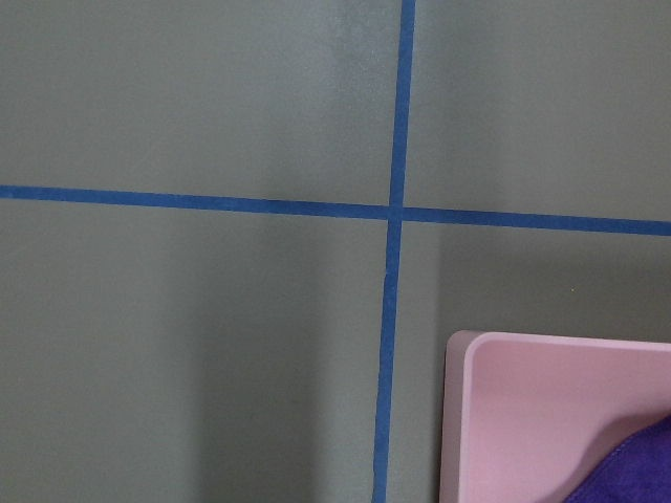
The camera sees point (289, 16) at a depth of 0.36 m.
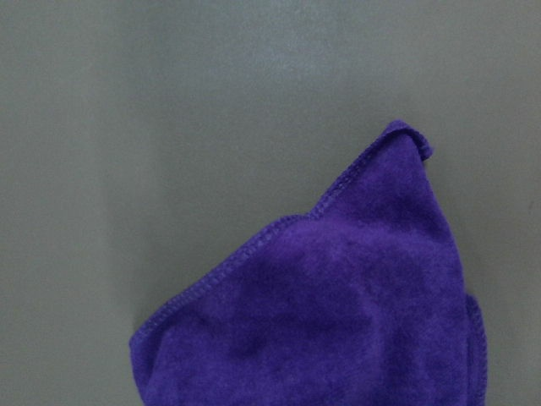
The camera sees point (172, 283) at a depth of 0.20 m.
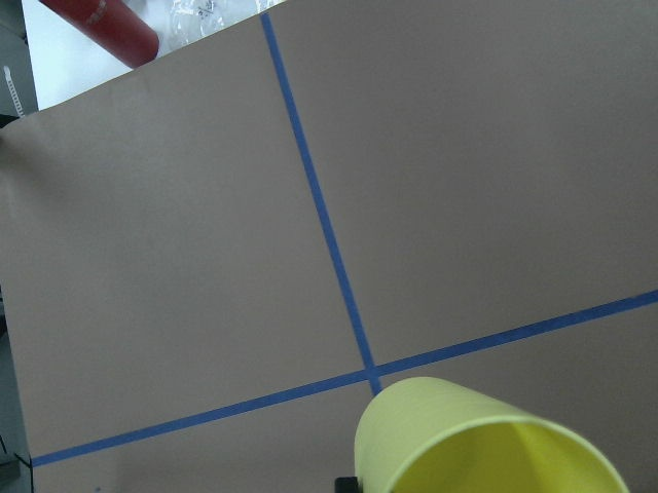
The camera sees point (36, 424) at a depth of 0.53 m.
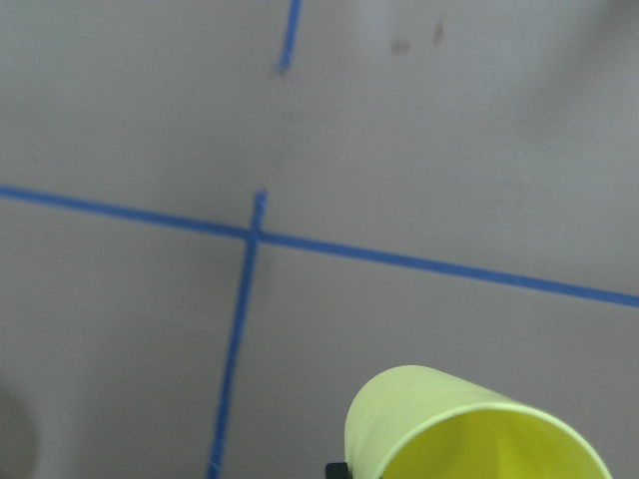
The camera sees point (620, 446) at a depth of 0.38 m.
